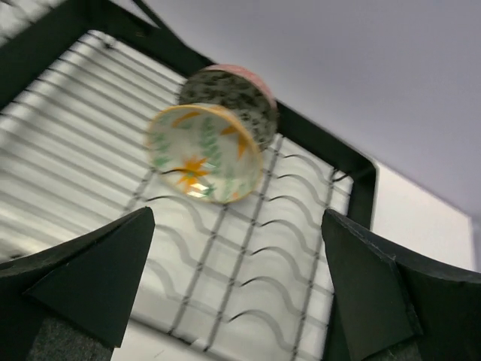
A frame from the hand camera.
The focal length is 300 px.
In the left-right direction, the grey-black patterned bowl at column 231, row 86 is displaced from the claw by 1.5 centimetres left.
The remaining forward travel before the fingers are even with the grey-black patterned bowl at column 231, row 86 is 23.3 centimetres.
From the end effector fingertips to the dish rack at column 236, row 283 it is 19.1 centimetres.
